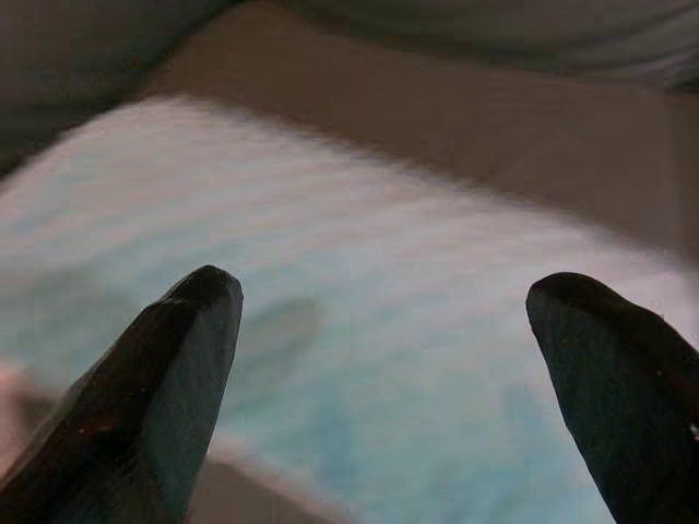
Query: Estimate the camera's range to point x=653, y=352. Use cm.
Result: 6.9 centimetres
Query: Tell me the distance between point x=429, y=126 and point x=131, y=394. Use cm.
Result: 38.7 centimetres
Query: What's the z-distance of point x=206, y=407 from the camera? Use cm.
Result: 8.4 centimetres
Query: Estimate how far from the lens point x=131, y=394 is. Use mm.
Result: 61 millimetres
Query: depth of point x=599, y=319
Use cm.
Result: 7.9 centimetres
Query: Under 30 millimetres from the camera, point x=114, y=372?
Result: No
